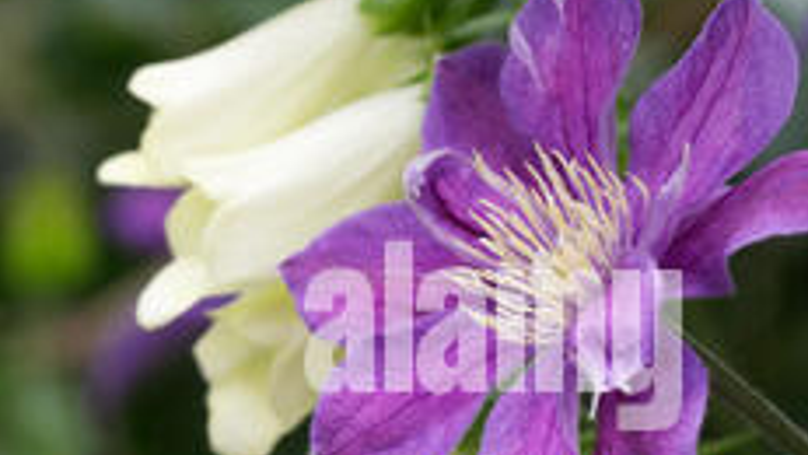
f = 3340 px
### How far back from the lens is the purple-tipped petal located at x=718, y=103?
(A) 36.9 centimeters
(B) 59.6 centimeters
A

### What's the distance from my viewpoint to the purple clematis flower located at x=564, y=264?
(A) 63.9 centimeters
(B) 38.9 centimeters
B

